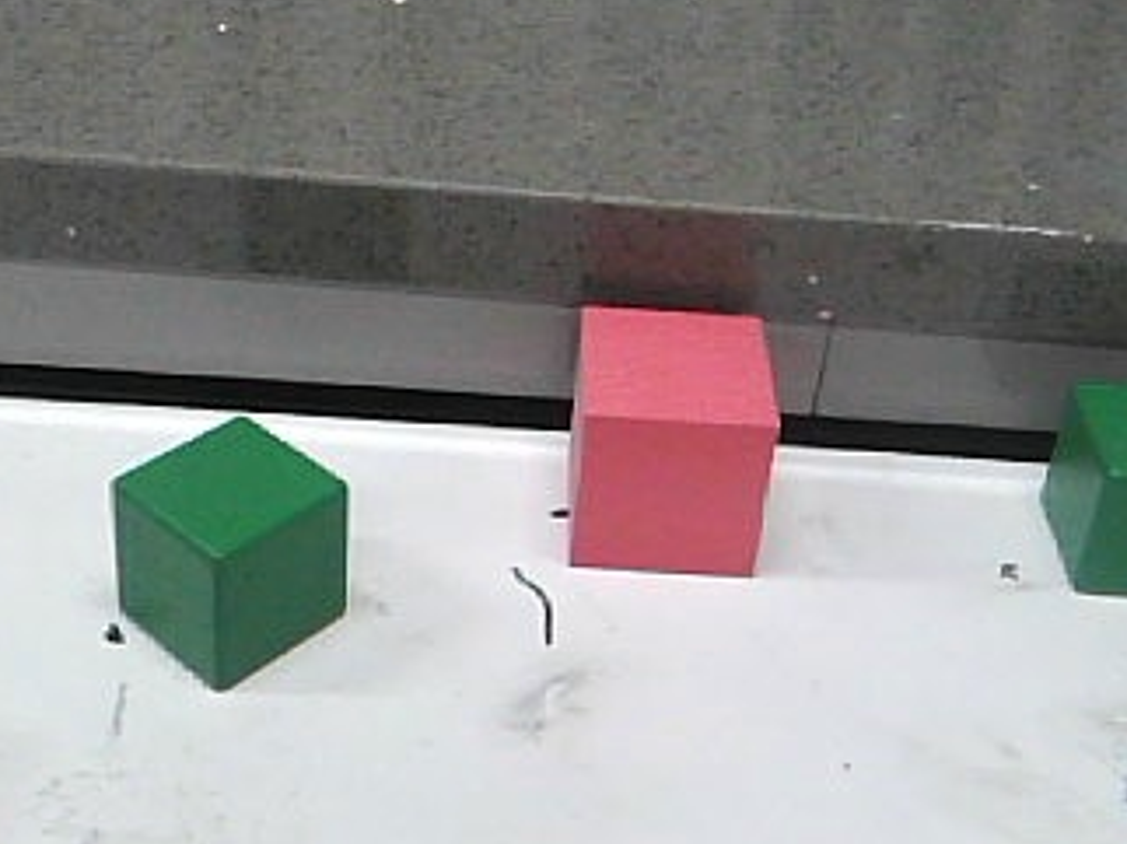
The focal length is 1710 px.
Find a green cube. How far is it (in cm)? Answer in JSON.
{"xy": [229, 523], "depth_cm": 46.8}
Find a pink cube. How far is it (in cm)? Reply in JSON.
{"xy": [680, 386], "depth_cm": 52.1}
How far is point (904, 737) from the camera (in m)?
0.49
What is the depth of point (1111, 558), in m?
0.54
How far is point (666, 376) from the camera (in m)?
0.52
